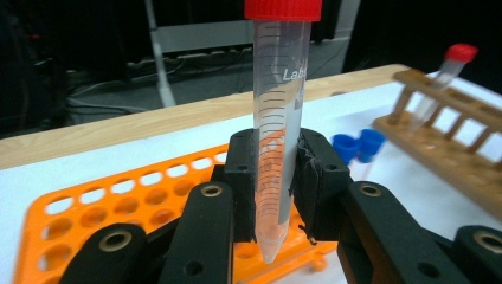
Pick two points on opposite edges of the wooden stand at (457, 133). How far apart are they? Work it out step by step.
True span: about 8.8 cm
Opposite edges: (431, 170), (481, 102)
Span in pixels = sqrt((481 - 431)^2 + (170 - 102)^2) = 84 px
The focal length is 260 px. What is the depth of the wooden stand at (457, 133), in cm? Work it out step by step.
Depth = focal length * true span / span in pixels = 260 * 8.8 / 84 = 27.2 cm
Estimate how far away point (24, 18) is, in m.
1.433
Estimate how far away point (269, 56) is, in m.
0.072
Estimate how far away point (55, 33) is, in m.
1.504
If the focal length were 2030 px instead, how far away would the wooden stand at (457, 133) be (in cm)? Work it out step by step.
Depth = focal length * true span / span in pixels = 2030 * 8.8 / 84 = 212.7 cm
